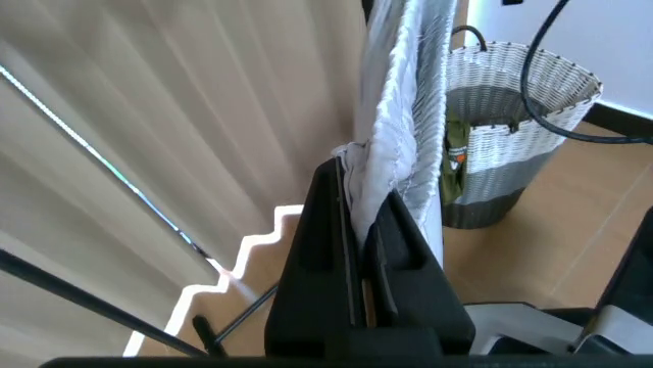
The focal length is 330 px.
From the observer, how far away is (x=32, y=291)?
794 mm

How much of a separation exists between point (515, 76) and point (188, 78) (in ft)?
2.929

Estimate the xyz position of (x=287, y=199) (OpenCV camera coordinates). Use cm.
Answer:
(-12.0, 6.3, 118.0)

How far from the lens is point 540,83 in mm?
946

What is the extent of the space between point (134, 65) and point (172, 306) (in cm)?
77.7

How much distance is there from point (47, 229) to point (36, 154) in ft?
0.581

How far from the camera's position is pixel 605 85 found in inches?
47.22

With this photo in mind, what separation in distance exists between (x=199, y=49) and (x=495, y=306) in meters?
0.849

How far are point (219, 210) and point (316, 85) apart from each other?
47.7 centimetres

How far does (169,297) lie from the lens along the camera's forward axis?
1080 mm

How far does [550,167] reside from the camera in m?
1.116

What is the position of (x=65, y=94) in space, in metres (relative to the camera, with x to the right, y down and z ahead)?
(-0.481, -0.164, 0.628)

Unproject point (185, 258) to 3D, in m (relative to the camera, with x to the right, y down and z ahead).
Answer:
(-0.413, 0.231, 1.010)

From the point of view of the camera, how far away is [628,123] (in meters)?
1.194

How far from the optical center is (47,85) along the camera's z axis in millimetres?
599

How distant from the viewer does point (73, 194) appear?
75.9 centimetres

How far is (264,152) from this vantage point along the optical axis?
1.005 meters

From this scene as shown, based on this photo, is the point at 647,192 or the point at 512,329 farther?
the point at 647,192

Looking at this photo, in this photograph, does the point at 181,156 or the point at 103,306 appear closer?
the point at 103,306

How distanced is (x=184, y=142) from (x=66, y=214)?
1.007 ft

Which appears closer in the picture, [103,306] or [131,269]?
[103,306]

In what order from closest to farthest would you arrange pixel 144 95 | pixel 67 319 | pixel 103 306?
pixel 103 306
pixel 144 95
pixel 67 319

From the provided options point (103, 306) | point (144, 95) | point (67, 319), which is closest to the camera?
point (103, 306)
